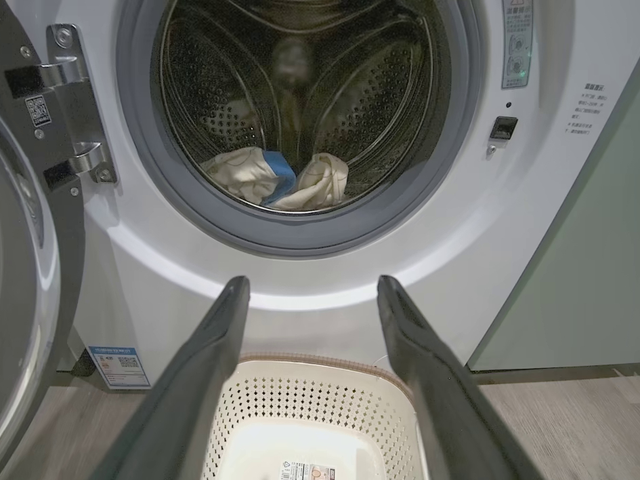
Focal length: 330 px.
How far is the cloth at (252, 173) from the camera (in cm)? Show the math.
True span ≈ 8.3 cm
Edge pixels: (227, 190), (281, 154)
Span in pixels = sqrt((281 - 227)^2 + (190 - 154)^2) = 65 px
Distance from the camera = focal length * true span / span in pixels = 330 * 8.3 / 65 = 42.1 cm
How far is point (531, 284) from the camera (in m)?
0.43
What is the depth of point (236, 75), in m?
0.36
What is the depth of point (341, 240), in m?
0.39
